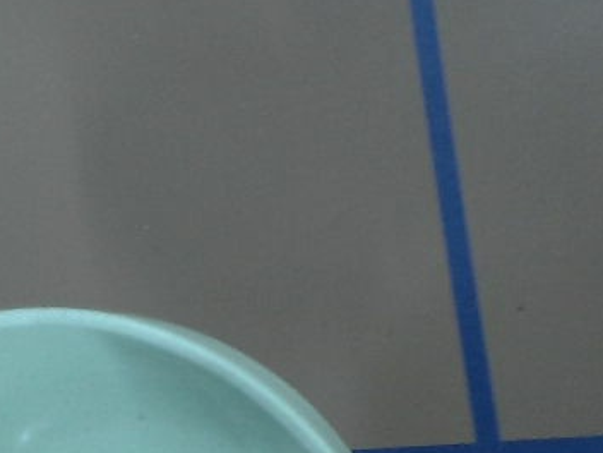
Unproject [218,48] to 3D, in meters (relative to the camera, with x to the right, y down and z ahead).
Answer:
(-0.038, -0.081, 0.362)

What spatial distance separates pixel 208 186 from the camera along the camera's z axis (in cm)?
36.2

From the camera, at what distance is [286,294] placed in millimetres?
348

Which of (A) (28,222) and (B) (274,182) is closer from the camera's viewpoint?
(B) (274,182)

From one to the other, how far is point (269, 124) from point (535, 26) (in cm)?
12.0

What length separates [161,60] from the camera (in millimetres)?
371

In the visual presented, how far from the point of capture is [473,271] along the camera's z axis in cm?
32.1

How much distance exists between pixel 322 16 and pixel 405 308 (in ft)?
0.431

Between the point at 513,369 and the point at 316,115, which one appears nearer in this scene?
the point at 513,369

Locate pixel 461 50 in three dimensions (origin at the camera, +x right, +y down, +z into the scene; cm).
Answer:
(6.6, -7.3, 32.4)

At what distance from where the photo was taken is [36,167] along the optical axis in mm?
394

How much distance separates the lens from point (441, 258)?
1.067ft

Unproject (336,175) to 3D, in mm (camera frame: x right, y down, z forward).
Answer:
(15, -22, 341)

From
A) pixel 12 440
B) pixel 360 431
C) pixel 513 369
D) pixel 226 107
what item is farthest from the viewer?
pixel 226 107

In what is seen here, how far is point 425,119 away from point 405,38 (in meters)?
0.036

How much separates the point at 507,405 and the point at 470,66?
0.139 m

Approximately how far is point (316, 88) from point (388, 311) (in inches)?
4.00

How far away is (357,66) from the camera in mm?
339

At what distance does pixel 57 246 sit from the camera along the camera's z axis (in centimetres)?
39.0

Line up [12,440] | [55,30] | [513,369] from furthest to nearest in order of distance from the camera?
1. [55,30]
2. [513,369]
3. [12,440]

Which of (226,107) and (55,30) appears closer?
(226,107)

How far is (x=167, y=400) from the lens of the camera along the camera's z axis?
0.190 m

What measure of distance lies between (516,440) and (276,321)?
0.112m
